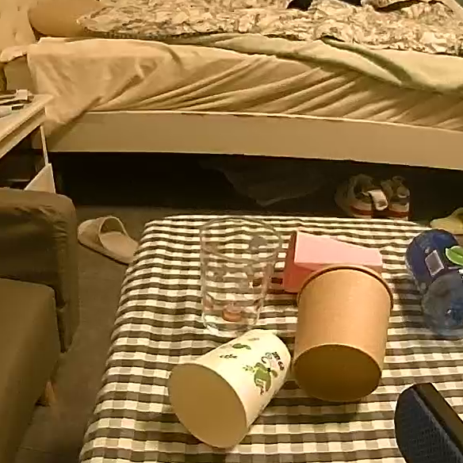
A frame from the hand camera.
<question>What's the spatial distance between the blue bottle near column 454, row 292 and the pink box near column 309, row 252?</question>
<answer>That's roughly 6.0 inches.</answer>
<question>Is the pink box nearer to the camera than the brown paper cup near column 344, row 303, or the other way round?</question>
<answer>That would be the brown paper cup.</answer>
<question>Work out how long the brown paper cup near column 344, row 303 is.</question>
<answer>I'd put the brown paper cup near column 344, row 303 at 4.5 inches.</answer>
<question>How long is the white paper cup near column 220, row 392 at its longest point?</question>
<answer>Somewhere around 3.7 inches.</answer>
